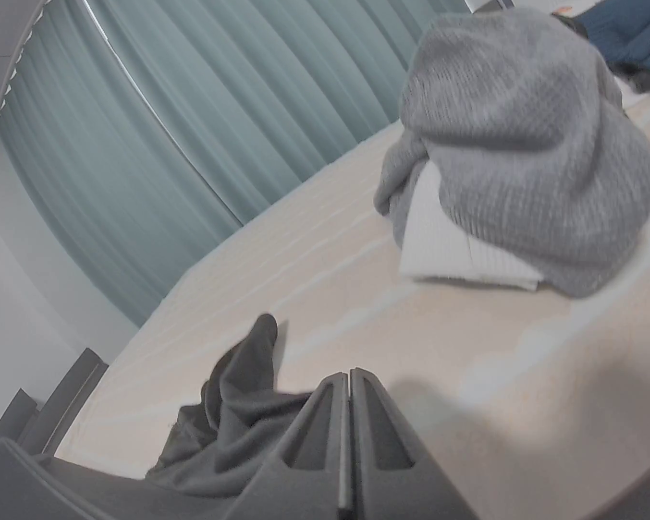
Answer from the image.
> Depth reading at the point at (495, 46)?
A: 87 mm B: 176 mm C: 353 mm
A
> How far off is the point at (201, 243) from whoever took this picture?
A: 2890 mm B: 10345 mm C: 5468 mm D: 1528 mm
D
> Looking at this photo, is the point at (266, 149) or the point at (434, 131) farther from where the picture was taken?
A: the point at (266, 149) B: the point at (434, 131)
A
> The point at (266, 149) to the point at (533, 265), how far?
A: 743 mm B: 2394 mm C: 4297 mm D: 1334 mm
D
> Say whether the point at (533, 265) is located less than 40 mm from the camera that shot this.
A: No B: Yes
A
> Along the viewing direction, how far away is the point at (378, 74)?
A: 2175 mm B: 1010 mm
B
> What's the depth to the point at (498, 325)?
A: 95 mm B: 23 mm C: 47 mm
A
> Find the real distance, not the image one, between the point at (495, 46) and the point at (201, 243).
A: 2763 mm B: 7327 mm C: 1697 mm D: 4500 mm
C
